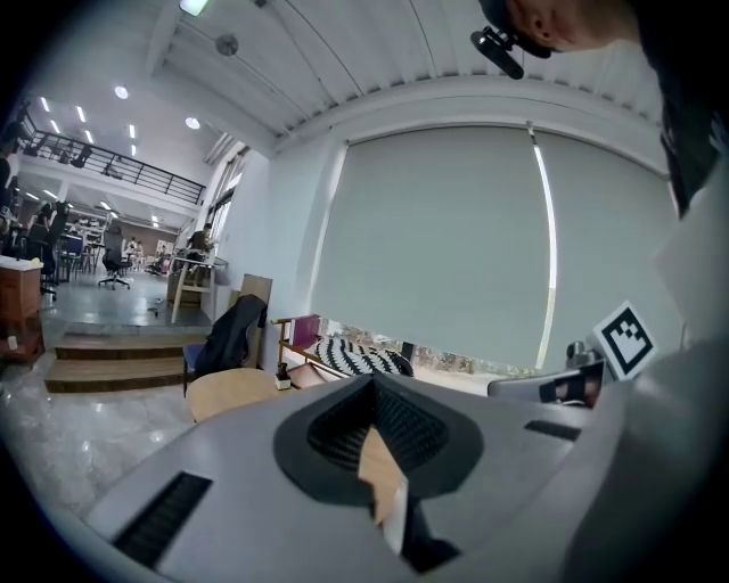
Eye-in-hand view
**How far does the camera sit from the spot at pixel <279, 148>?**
1.822 meters

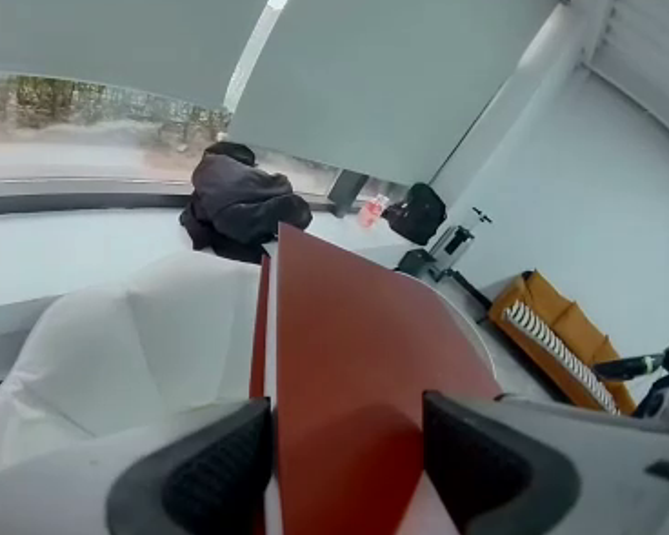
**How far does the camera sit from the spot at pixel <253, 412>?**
0.073 meters

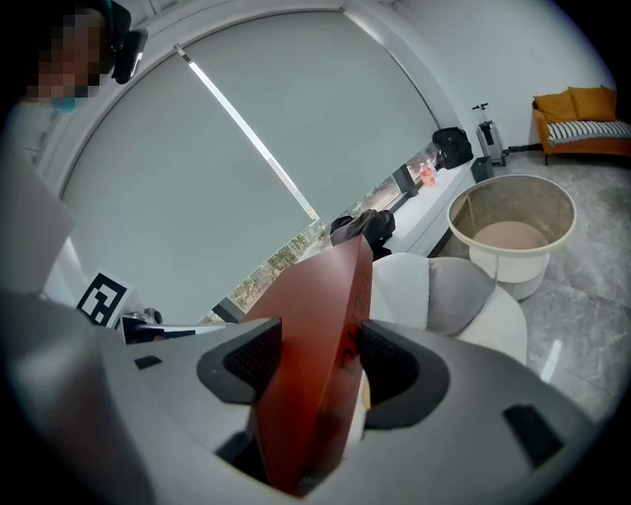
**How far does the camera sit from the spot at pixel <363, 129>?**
0.815 meters

